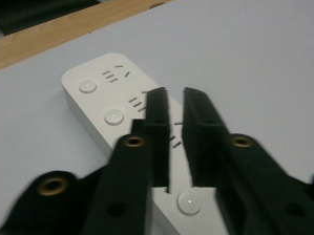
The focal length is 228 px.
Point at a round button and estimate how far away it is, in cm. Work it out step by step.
Pixel: (188, 202)
Endpoints: (180, 194), (198, 212)
Span in pixels = √((198 - 180)² + (212 - 194)²) = 25 px
Real span ≈ 1.4 cm
Distance = focal length · real span / span in pixels = 228 · 1.4 / 25 = 12.8 cm
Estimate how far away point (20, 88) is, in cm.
23.6
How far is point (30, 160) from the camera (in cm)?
18.7
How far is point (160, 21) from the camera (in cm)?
33.6
